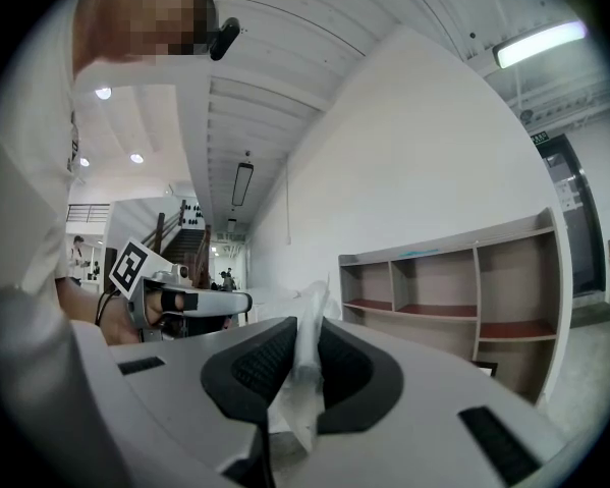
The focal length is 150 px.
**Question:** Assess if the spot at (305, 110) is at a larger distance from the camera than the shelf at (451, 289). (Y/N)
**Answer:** Y

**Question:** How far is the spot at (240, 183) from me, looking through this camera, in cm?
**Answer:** About 207.3 centimeters.

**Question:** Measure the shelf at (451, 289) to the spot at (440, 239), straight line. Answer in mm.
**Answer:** About 198 millimeters apart.

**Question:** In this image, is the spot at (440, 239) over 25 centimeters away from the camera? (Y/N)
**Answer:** Y

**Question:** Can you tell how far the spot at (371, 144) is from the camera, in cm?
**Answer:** 78.9 centimeters.

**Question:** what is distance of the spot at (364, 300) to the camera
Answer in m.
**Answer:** That's 0.785 meters.

